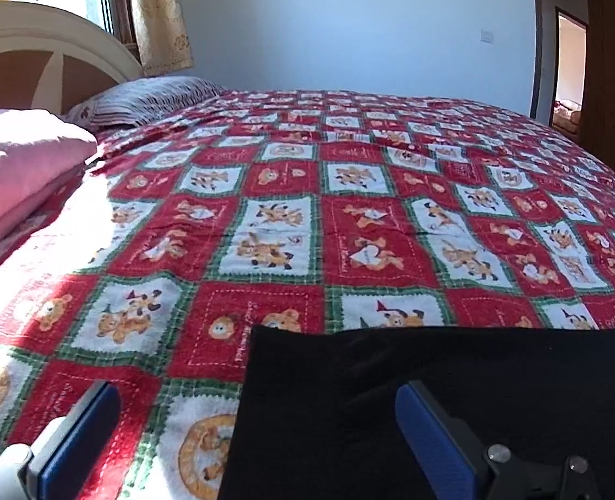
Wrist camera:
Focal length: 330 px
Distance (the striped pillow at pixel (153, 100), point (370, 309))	38.5 in
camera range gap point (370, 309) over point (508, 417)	3.3 in
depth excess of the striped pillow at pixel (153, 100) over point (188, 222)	21.7 in
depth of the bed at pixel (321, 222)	13.3 in
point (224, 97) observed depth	44.6 in
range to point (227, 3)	66.0 in
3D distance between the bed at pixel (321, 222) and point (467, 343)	7.6 in
